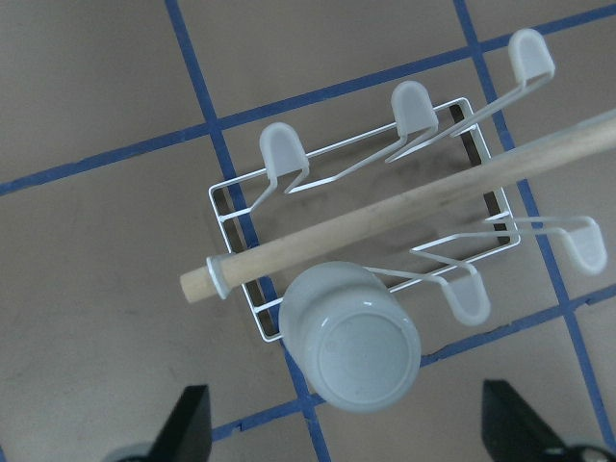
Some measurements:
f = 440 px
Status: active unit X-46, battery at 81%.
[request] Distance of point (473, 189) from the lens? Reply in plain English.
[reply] Looking through the camera, point (473, 189) is about 0.202 m away.
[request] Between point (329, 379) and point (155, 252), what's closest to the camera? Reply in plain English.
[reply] Of point (329, 379) and point (155, 252), the shallower in depth is point (329, 379).
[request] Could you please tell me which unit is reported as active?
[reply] The active unit is X-46.
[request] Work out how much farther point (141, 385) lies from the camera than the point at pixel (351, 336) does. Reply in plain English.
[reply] The front-to-back separation from the point at pixel (351, 336) back to point (141, 385) is 0.145 m.
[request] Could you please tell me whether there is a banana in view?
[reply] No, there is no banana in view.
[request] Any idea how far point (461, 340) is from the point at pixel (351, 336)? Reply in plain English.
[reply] The 3D distance between point (461, 340) and the point at pixel (351, 336) comes to 0.205 m.
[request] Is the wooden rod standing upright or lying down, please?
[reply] Lying down
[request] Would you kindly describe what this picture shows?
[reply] A white wire rack with rounded tips, a wooden rod and a pale pinkish rounded object are on a grey tiled surface with blue lines, with dark gripper fingers at the bottom edge.
